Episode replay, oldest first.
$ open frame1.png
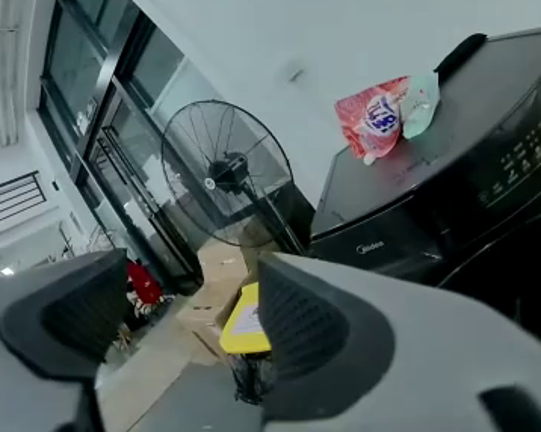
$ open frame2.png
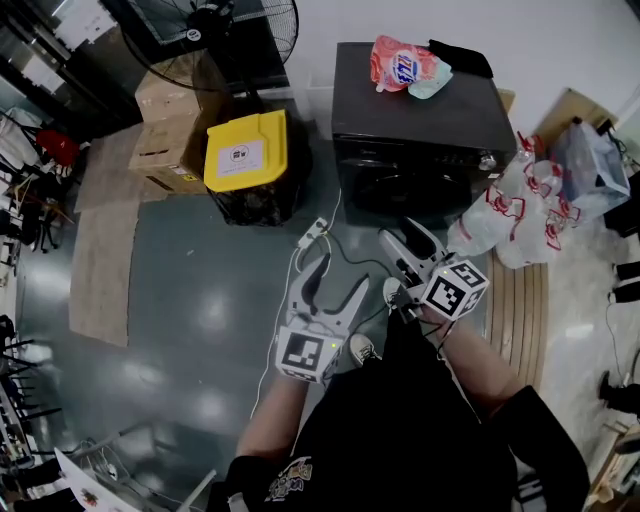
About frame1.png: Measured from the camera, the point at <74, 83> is 6.8 ft away.
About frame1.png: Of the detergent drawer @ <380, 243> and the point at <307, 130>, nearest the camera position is the detergent drawer @ <380, 243>.
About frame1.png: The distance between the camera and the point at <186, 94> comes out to 5.2 ft.
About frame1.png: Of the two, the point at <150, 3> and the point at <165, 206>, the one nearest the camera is the point at <150, 3>.
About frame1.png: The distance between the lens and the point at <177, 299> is 9.8 ft.
